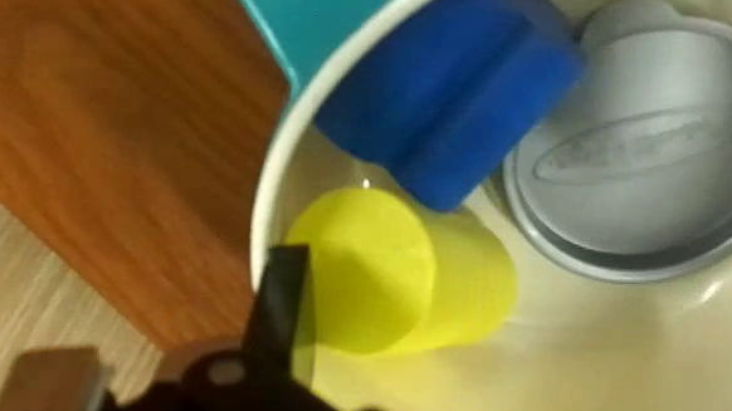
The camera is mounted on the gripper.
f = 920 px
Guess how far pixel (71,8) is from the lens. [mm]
Close to 202 millimeters.
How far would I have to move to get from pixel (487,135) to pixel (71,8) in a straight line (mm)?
Around 103 millimeters.
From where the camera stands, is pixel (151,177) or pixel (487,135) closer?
Pixel (487,135), by the look of it.
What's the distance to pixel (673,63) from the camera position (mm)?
Approximately 179 millimeters.
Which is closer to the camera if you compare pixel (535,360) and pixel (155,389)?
Pixel (155,389), I think.
